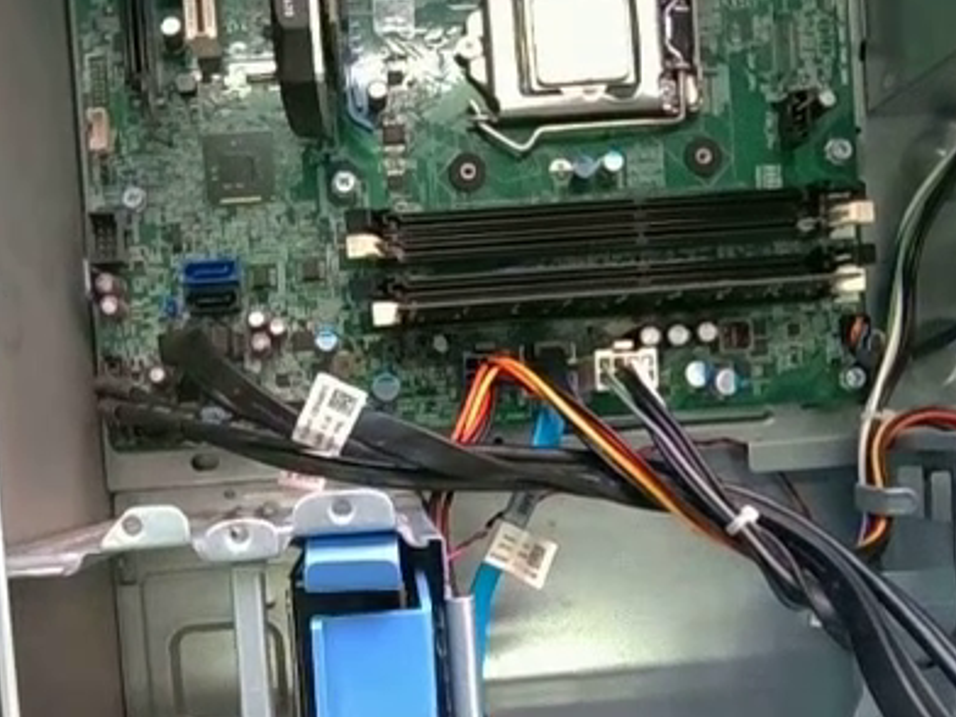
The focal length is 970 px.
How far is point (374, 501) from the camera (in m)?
0.17
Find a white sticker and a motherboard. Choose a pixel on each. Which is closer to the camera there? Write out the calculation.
White sticker: at (515, 552), depth ≈ 27.2 cm
Motherboard: at (408, 132), depth ≈ 30.4 cm
Depths: 27.2 < 30.4
Closer: white sticker
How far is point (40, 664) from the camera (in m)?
0.24
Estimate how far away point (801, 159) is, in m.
0.31
